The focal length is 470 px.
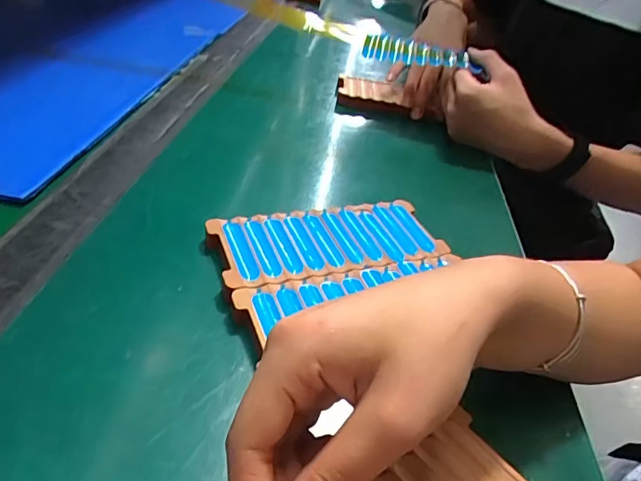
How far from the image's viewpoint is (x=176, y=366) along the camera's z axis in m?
0.269

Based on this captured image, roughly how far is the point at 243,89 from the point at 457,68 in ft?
0.864

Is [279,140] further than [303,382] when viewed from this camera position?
Yes

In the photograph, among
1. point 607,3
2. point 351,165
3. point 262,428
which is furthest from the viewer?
point 607,3

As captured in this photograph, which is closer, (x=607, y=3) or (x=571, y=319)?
(x=571, y=319)

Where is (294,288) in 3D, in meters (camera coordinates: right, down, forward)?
(-0.017, 0.031, 0.311)

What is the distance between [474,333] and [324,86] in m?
0.517

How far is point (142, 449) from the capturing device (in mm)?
230

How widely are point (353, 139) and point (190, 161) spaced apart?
182 millimetres

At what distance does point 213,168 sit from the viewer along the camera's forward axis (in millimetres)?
449

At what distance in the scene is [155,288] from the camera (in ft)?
1.026

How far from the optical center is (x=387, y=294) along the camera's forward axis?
188mm

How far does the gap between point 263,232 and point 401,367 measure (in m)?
0.209

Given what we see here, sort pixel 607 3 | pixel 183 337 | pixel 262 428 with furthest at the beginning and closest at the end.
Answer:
pixel 607 3, pixel 183 337, pixel 262 428

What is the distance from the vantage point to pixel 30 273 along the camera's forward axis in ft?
0.994

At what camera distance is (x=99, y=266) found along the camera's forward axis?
318 millimetres

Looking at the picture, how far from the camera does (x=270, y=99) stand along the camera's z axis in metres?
0.568

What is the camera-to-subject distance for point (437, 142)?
0.550 m

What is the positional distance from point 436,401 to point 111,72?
76.0 centimetres

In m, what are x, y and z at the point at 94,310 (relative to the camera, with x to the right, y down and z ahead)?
(-0.138, 0.043, 0.289)

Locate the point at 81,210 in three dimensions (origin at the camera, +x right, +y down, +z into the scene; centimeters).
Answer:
(-18.2, -2.3, 35.8)

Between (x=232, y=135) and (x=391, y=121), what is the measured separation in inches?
7.92

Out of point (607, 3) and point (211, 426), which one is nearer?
point (211, 426)
